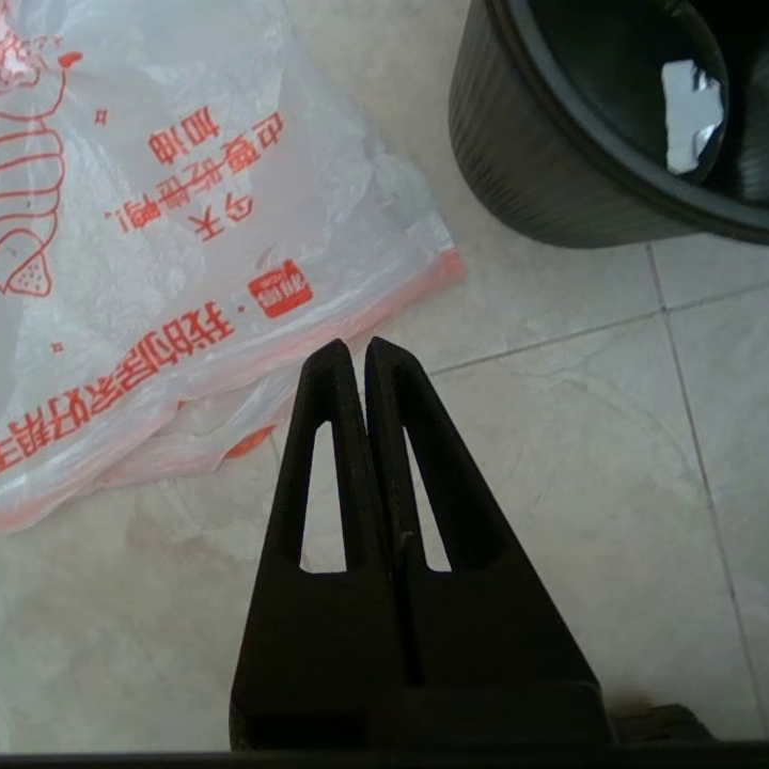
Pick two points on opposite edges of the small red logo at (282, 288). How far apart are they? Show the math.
Real span: about 3.5 cm
Opposite edges: (258, 303), (305, 276)
Apparent span = sqrt((305 - 258)^2 + (303 - 276)^2) = 54 px
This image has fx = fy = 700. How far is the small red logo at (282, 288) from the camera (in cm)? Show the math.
Depth = focal length * real span / apparent span = 700 * 3.5 / 54 = 45.4 cm
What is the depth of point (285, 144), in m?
0.465
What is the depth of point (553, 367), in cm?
51.0
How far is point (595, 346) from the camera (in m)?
0.506
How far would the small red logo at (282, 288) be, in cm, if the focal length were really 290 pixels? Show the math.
Depth = focal length * real span / apparent span = 290 * 3.5 / 54 = 18.8 cm
